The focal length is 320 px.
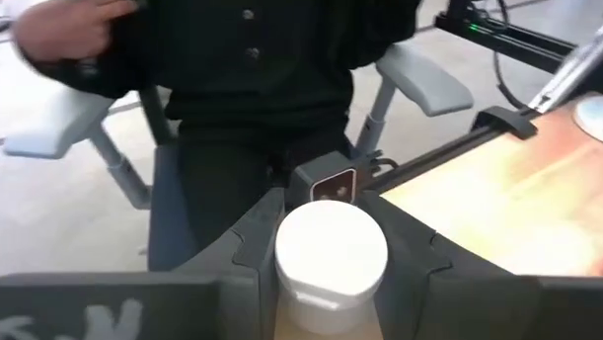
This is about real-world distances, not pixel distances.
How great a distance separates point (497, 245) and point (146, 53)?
0.464m

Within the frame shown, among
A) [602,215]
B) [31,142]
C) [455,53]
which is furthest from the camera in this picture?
[455,53]

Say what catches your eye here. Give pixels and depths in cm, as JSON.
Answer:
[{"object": "white cap", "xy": [324, 307], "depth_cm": 7.7}]

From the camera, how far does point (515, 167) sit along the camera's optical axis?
1.075 feet

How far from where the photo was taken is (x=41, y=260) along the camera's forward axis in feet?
3.839

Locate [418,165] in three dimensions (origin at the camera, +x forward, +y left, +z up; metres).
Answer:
(0.334, -0.122, 0.005)

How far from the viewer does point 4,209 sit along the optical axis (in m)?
1.360

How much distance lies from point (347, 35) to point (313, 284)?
1.467 ft

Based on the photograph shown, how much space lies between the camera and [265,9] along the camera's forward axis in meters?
0.408

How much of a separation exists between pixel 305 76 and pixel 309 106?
0.172 feet

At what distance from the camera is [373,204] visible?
3.63 inches

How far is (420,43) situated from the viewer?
2.586 metres

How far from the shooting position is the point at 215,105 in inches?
19.62

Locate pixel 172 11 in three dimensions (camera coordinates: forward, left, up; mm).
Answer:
(392, 160, 196)

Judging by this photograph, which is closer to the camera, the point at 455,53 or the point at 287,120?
the point at 287,120

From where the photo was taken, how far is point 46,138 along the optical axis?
370mm

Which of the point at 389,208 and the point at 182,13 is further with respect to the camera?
the point at 182,13

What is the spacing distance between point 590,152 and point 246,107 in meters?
0.433
